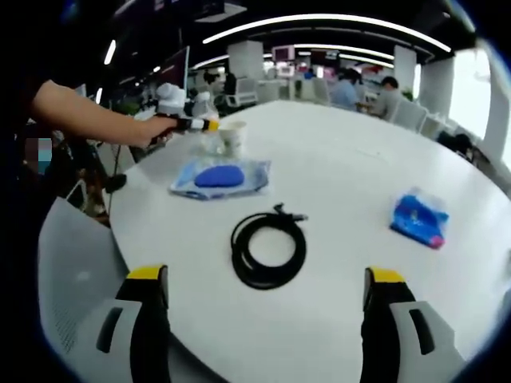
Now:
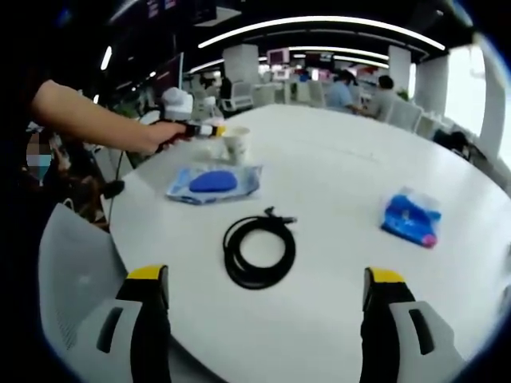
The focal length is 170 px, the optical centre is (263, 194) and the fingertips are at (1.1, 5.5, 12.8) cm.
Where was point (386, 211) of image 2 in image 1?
[395, 211]
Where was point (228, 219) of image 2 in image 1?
[236, 216]
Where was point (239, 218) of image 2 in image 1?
[247, 214]
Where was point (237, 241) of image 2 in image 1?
[245, 238]
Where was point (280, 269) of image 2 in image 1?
[290, 268]
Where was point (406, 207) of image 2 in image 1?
[414, 208]
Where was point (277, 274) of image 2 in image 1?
[287, 274]
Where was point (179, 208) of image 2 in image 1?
[183, 203]
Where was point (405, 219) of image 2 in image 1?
[413, 220]
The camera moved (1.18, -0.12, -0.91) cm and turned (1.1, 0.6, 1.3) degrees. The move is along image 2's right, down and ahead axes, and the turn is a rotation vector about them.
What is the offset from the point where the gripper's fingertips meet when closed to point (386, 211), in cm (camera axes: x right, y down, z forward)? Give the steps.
Match in image 1: (395, 211)
Lens distortion: too large to triangulate
Estimated depth ≈ 24.0 cm
Right of the camera ≈ 21.8 cm
Down from the camera ≈ 3.1 cm
From the fingertips = (right, down, depth) - fingertips = (21.8, 3.1, 24.0) - (1.1, 5.5, 12.8) = (20.7, -2.4, 11.2) cm
If I closed now, would that point be between the fingertips? no
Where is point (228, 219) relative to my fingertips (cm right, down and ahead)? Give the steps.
Match in image 1: (236, 216)
Lens distortion: small
Corrected for the turn = (236, 216) rotated by (-1.1, -0.6, -1.3) degrees = (235, 220)
Parallax in x = 235 - 228 = 7 px, too small to triangulate
Estimated depth ≈ 28.6 cm
Right of the camera ≈ -6.0 cm
Down from the camera ≈ 4.4 cm
From the fingertips = (right, down, depth) - fingertips = (-6.0, 4.4, 28.6) - (1.1, 5.5, 12.8) = (-7.1, -1.1, 15.8) cm
If I closed now, would that point be between the fingertips? no
